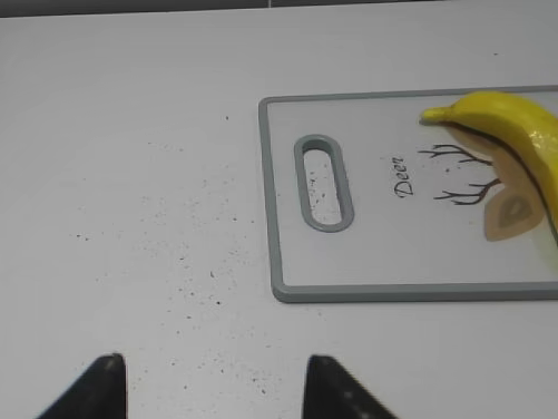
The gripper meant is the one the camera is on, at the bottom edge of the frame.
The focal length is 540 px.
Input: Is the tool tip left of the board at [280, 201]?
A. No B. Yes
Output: B
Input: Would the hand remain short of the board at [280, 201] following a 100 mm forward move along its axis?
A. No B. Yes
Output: B
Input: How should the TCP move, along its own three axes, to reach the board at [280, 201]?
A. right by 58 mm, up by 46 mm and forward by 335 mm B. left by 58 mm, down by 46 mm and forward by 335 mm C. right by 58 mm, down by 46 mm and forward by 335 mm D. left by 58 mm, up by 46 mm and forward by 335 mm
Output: C
